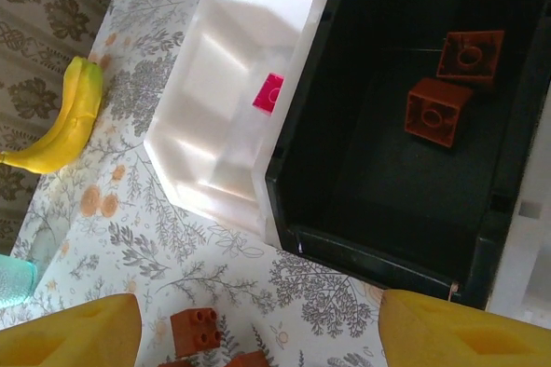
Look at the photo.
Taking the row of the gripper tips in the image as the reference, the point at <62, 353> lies below it.
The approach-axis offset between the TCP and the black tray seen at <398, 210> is 137 millimeters.
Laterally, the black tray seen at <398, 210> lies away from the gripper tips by 95 millimeters to the right.
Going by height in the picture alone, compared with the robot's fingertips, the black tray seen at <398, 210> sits higher.
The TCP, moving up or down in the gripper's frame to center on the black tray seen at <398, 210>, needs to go 53 millimeters down.
